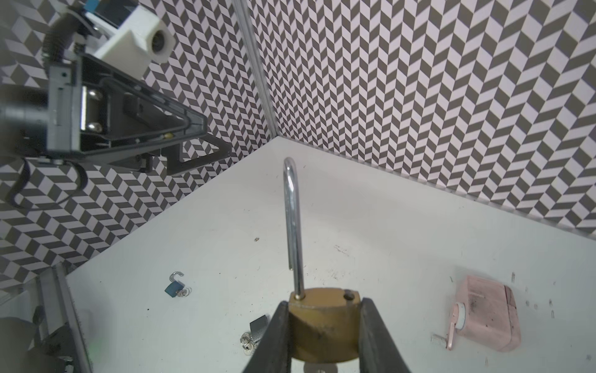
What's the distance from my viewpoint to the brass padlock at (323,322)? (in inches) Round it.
Somewhere near 3 inches.
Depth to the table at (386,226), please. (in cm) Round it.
Somewhere near 47 centimeters.
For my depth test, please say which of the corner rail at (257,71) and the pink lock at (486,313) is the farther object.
The corner rail is deeper.
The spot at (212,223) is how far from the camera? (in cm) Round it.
I'd say 54 centimeters.
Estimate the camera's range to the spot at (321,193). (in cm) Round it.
57 centimeters or so.
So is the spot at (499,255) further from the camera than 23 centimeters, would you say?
yes
